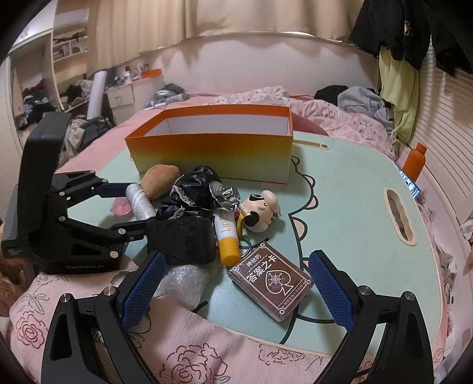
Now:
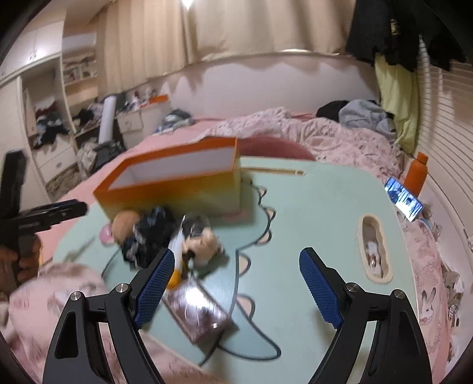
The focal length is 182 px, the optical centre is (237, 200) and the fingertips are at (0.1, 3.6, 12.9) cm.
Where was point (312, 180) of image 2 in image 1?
[337, 154]
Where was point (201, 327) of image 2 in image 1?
[288, 297]
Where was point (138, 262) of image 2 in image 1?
[185, 227]
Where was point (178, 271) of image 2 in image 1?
[234, 238]
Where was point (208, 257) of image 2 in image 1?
[268, 221]
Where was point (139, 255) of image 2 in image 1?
[184, 219]
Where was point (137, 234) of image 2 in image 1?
[180, 193]
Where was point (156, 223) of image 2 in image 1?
[206, 182]
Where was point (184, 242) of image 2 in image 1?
[242, 204]
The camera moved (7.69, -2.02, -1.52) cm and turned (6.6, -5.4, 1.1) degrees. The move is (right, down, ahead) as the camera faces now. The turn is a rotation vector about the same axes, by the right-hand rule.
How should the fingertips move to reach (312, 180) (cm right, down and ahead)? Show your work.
In image 1: (337, 154)
Lens distortion: too large to triangulate
Estimated depth: about 28.9 cm
Right of the camera: about 12.8 cm
Down from the camera: about -3.3 cm
From the fingertips = (right, down, depth) - fingertips = (12.8, -3.3, 28.9) - (0.1, 3.6, 12.9) = (12.7, -6.9, 16.0) cm
Would the fingertips close on that exact spot? no
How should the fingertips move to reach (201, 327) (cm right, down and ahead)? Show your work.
In image 1: (288, 297)
Lens distortion: too large to triangulate
Estimated depth: about 11.7 cm
Right of the camera: about -2.9 cm
Down from the camera: about 10.2 cm
From the fingertips = (right, down, depth) - fingertips = (-2.9, 10.2, 11.7) - (0.1, 3.6, 12.9) = (-3.0, 6.6, -1.2) cm
Would the fingertips close on that exact spot? no
